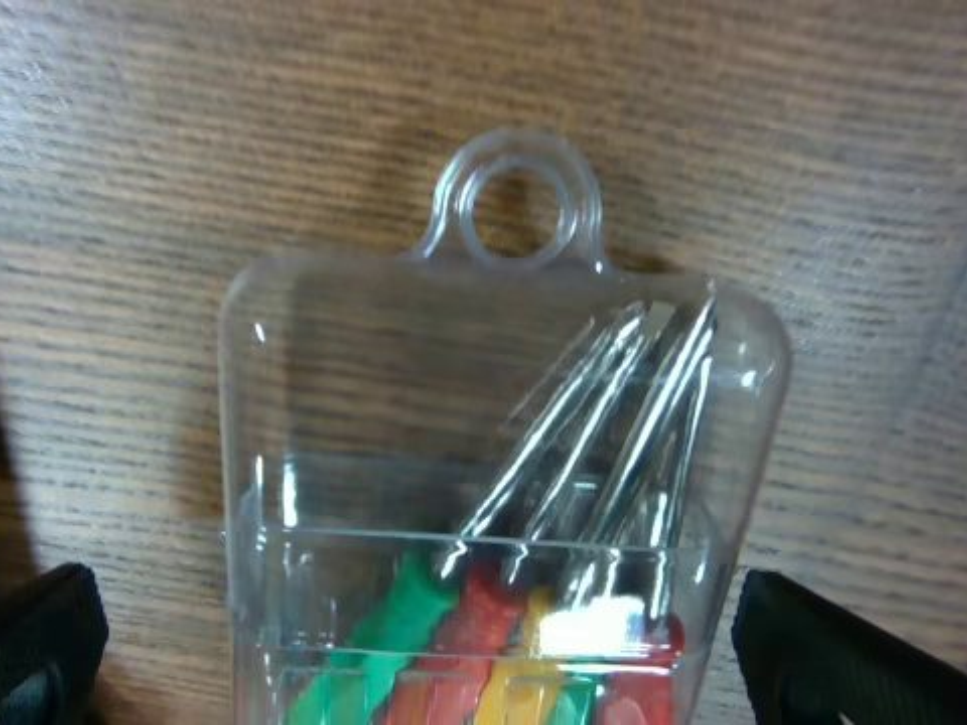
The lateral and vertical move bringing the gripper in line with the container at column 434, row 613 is 0.2 cm right and 0.7 cm down.
